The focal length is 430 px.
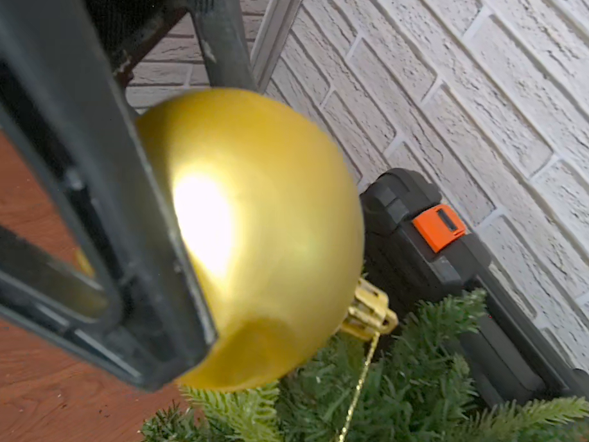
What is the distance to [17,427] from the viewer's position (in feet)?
1.376

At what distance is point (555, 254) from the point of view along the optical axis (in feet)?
1.664

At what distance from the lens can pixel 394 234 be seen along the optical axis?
1.375 ft

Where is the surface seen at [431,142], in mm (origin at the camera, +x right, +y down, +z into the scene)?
(202, -106, 628)

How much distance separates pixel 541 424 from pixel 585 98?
0.412 m

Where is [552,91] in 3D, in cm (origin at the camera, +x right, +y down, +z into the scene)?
(29.8, -13.9, 48.9)

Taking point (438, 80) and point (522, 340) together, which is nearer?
point (522, 340)

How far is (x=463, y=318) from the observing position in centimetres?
21.5

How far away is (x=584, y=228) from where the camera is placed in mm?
479

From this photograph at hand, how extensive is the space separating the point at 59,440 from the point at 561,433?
0.441 metres

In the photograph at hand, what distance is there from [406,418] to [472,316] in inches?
2.51

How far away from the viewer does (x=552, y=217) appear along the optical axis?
1.658ft

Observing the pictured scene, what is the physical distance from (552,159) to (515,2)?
0.178m

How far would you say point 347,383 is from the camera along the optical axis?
177 millimetres

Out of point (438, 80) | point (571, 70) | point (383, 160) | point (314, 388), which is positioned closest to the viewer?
point (314, 388)

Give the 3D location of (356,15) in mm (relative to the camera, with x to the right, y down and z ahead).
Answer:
(101, -302, 706)

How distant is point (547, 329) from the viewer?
526 mm

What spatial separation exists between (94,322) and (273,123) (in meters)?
0.042

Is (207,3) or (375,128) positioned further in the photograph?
(375,128)

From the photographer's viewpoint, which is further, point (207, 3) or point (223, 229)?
point (207, 3)

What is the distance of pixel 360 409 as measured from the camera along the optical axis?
7.00 inches

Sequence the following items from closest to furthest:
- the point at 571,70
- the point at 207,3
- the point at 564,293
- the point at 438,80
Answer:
the point at 207,3 → the point at 571,70 → the point at 564,293 → the point at 438,80

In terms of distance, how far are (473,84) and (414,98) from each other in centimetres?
9.5
